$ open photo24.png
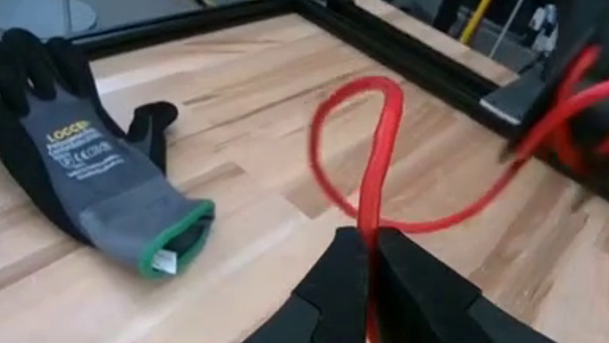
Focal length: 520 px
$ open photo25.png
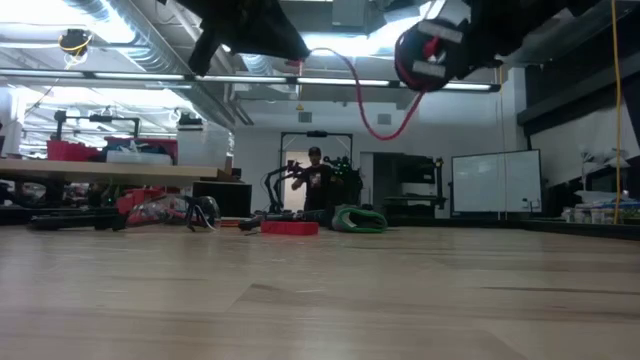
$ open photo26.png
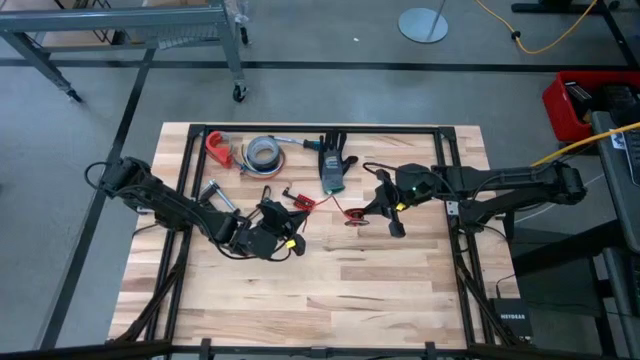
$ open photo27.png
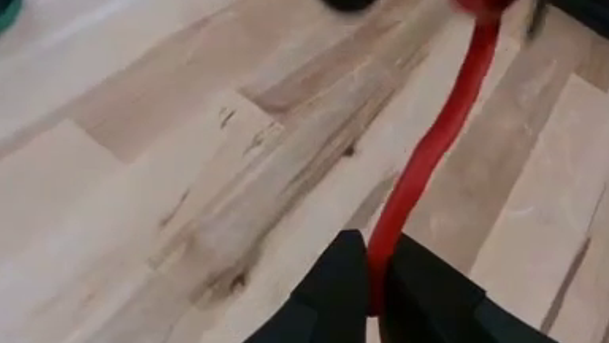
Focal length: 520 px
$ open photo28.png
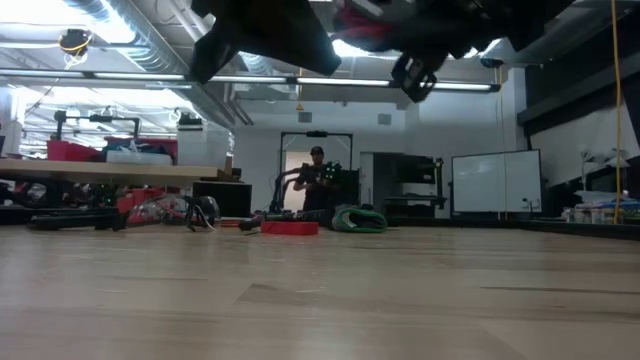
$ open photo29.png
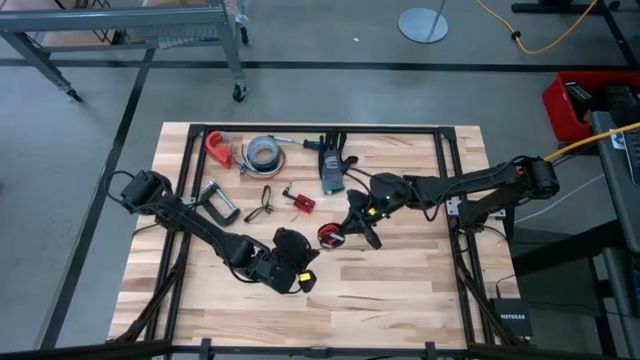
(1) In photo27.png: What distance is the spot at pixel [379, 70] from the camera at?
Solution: 35.5 cm
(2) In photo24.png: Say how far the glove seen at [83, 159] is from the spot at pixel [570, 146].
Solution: 30.9 cm
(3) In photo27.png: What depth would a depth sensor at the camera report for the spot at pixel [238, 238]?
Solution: 25.8 cm
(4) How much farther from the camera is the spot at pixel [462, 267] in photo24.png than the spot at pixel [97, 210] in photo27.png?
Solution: 15.1 cm
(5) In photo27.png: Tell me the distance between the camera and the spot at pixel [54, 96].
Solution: 27.7 cm
